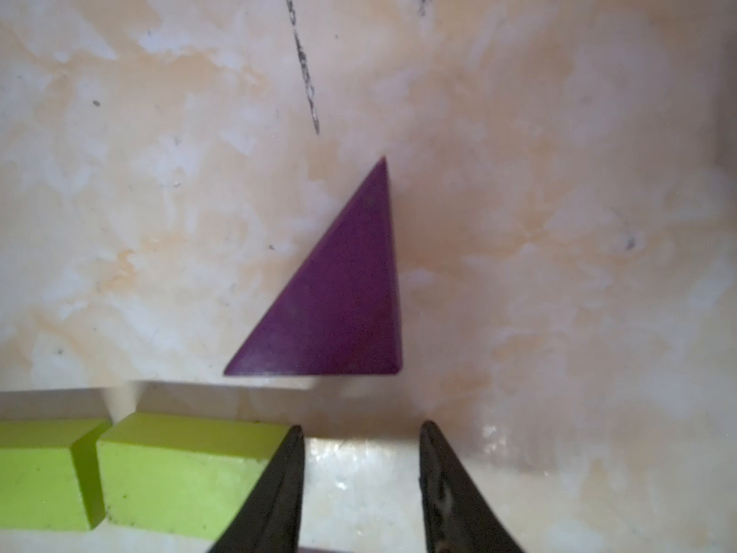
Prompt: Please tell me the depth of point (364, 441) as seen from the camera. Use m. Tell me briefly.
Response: About 0.100 m.

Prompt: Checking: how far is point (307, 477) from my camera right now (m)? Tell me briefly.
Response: Roughly 0.104 m.

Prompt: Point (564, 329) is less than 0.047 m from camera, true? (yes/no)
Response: No.

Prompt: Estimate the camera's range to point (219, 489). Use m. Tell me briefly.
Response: Roughly 0.089 m from the viewpoint.

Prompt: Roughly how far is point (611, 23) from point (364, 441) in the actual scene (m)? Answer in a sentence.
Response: That's roughly 0.123 m.

